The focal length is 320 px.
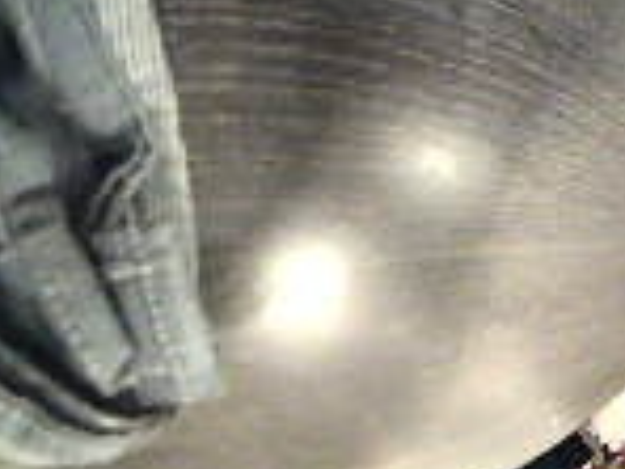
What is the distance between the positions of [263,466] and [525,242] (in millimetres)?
122

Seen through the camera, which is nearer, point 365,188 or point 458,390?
point 365,188

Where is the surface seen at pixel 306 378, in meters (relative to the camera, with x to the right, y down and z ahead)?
(-0.002, 0.041, 0.085)

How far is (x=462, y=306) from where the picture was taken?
88 millimetres

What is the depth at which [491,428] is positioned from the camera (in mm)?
143

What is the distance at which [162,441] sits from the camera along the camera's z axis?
0.083 m

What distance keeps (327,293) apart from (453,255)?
35 mm

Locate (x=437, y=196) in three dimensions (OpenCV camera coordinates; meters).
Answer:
(0.029, -0.009, 0.070)

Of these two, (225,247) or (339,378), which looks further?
(339,378)

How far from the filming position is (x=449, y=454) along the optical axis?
0.143 meters

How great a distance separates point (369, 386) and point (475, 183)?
69mm

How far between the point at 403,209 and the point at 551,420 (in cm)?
24.5

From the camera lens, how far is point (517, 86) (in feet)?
0.206

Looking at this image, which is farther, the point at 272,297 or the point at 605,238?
the point at 605,238

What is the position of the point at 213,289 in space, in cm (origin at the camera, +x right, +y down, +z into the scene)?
(-2.2, 1.2, 6.6)

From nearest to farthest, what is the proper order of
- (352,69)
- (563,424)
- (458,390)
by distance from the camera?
(352,69)
(458,390)
(563,424)

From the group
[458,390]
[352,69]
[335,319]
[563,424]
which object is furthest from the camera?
[563,424]

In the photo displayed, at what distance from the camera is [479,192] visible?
2.85 inches

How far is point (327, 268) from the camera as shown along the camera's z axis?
71mm

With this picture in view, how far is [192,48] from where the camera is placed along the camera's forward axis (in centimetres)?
4.7

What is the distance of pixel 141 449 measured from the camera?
8.3cm

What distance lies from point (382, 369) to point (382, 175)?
0.200 ft

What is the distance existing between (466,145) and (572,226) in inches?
2.30
